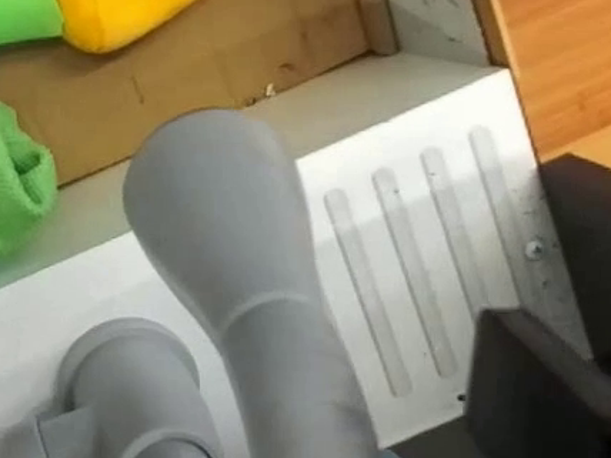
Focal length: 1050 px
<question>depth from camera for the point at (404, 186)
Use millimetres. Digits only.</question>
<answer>391</answer>
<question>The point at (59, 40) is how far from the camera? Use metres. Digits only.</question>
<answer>0.437</answer>
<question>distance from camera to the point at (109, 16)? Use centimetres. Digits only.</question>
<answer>40.5</answer>
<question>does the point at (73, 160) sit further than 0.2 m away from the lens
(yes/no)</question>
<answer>yes</answer>
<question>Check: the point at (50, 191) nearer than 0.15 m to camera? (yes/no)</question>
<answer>no</answer>
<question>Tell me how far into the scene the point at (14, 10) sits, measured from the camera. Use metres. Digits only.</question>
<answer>0.390</answer>
